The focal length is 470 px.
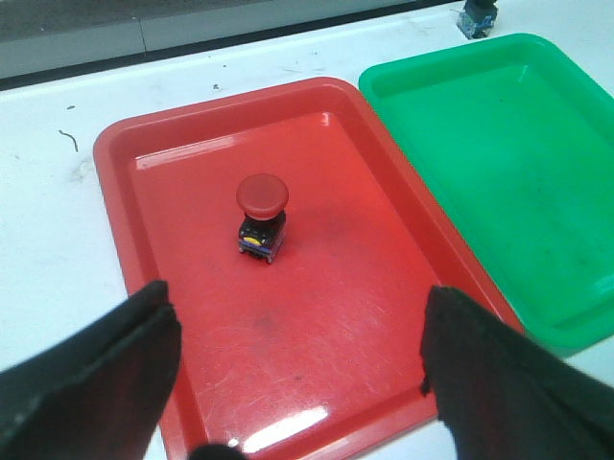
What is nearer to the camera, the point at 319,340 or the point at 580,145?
the point at 319,340

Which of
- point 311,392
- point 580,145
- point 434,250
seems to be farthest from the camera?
point 580,145

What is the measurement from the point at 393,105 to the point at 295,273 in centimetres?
23.7

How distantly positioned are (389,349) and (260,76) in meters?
0.332

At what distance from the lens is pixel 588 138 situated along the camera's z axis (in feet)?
1.688

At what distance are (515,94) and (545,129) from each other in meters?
0.059

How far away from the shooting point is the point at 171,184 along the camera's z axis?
1.419ft

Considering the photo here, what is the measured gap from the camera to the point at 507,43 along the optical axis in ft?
1.842

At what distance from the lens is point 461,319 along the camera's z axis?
3.69 inches

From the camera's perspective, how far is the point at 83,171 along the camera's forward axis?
43.5 cm

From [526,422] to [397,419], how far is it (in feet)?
0.858

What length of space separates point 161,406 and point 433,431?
279 mm

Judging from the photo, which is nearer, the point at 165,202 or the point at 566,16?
the point at 165,202

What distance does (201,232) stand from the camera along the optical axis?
40.6 centimetres

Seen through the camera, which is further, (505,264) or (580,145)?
(580,145)

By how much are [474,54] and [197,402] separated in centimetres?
46.7

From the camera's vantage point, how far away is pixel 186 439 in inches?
11.53

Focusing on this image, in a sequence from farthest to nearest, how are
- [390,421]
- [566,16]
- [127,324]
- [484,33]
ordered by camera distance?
[566,16] → [484,33] → [390,421] → [127,324]

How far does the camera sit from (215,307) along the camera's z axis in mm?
367

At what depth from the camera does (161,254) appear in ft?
1.281

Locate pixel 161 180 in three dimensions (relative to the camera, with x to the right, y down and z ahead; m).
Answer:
(-0.134, -0.026, 0.434)

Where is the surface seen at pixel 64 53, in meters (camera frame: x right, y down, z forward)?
(-0.250, -0.160, 0.489)

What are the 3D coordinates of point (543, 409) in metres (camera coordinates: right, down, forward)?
(0.035, 0.030, 0.071)
